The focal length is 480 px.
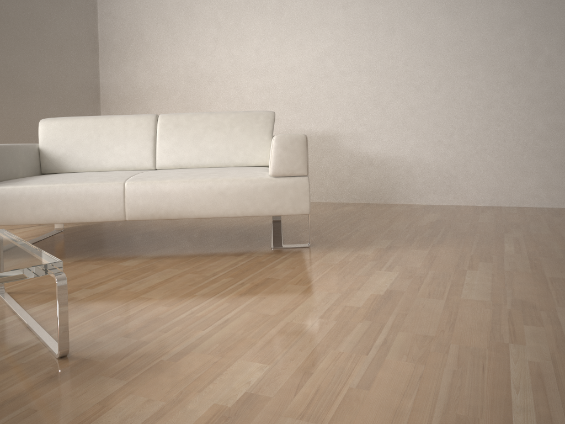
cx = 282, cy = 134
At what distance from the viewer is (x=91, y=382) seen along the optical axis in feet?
3.72

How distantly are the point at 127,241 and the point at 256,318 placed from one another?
1492 millimetres

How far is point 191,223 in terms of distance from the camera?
328cm

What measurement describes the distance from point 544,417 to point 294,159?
151 centimetres

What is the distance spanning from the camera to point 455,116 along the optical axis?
3712 millimetres

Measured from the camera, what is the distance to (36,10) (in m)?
4.49

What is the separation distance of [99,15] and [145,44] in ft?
2.36

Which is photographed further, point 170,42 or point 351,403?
point 170,42

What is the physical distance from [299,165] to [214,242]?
0.72m

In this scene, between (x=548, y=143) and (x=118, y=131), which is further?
(x=548, y=143)

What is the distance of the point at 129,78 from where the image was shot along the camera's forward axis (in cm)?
502

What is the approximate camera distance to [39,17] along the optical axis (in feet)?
14.8

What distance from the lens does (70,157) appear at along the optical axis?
2.91 m

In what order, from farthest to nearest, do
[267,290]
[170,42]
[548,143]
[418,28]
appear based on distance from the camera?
[170,42] > [418,28] > [548,143] > [267,290]

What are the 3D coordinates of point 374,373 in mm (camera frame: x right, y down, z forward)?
(217, 560, 1133)

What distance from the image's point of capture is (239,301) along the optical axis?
5.47 feet

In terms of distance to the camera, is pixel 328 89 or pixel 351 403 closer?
pixel 351 403

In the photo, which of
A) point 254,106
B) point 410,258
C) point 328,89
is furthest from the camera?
point 254,106

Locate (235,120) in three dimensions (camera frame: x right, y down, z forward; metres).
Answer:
(-0.29, -0.09, 2.98)

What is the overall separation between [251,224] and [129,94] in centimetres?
252

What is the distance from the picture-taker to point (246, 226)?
10.2ft

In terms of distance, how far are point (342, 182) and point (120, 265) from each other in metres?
2.25

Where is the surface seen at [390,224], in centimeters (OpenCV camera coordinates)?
(67, 56, 301)
